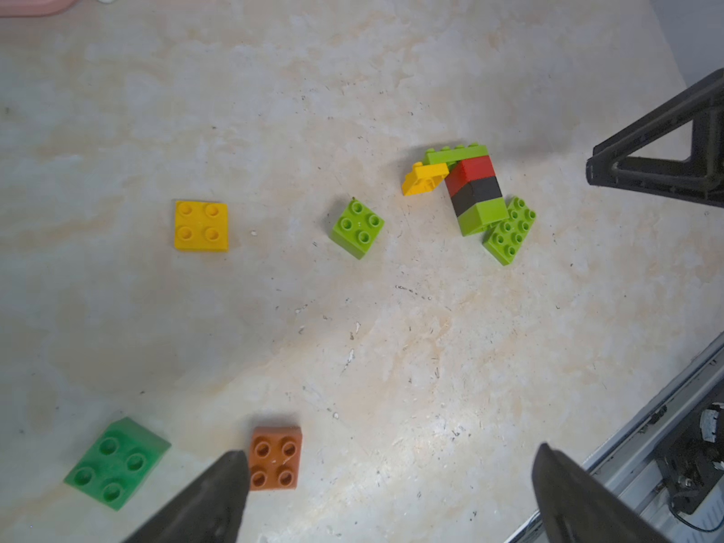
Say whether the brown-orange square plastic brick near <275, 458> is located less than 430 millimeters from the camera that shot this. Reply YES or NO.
YES
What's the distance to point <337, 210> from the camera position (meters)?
0.258
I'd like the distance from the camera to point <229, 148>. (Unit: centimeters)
24.5
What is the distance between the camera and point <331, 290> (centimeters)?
24.3
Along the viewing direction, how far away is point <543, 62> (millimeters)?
366
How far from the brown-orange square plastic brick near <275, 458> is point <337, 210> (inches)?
6.9
